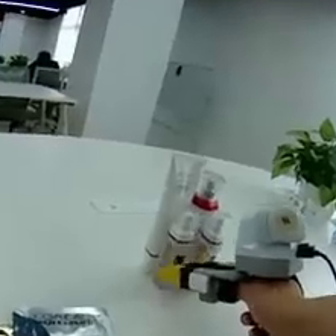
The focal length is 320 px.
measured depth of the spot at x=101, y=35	269 cm
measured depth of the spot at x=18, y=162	76 cm
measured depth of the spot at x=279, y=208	31 cm
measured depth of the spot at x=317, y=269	72 cm
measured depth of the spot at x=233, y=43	321 cm
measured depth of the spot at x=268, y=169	286 cm
